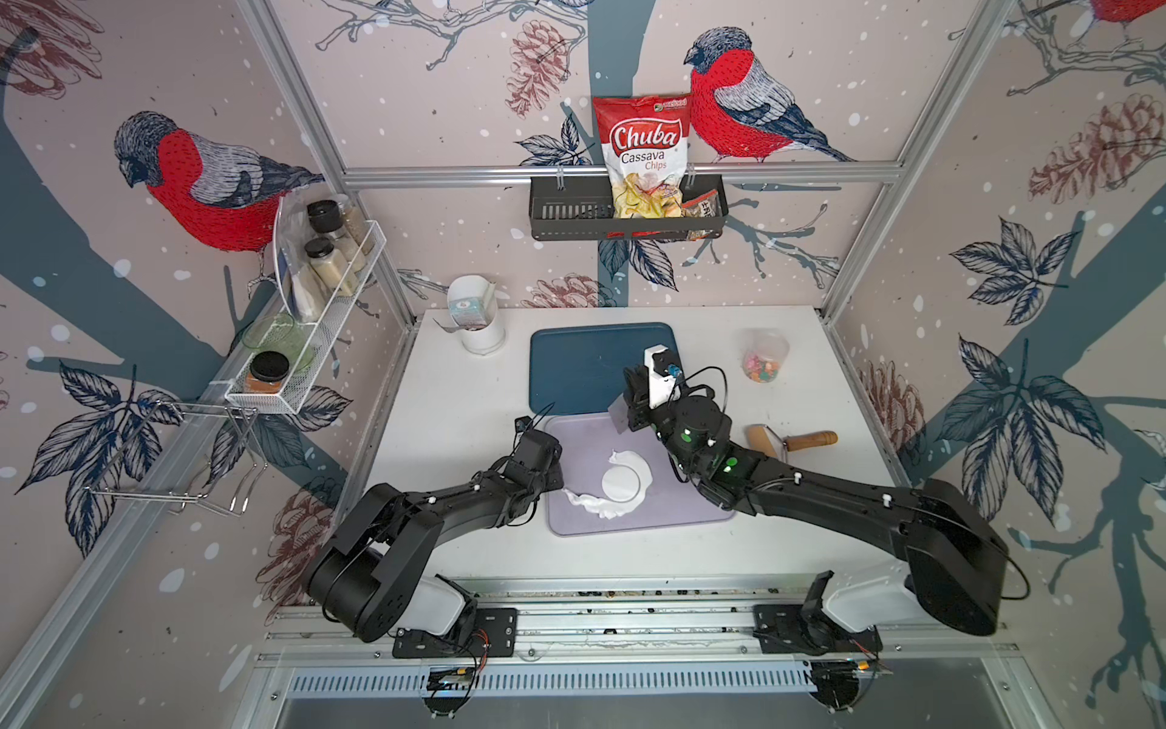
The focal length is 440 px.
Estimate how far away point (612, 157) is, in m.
0.83
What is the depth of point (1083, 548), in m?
0.63
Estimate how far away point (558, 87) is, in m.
0.85
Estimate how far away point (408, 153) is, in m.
0.92
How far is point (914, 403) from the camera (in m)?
0.95
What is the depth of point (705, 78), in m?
0.84
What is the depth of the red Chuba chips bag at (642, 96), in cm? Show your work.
Real span ≈ 17.3 cm
Edge pixels: (594, 97), (690, 94)
Span in pixels = sqrt((690 - 594)^2 + (97 - 94)^2) = 96 px
Depth = focal length * real span / span in pixels = 440 * 17.3 / 96 = 79.3 cm
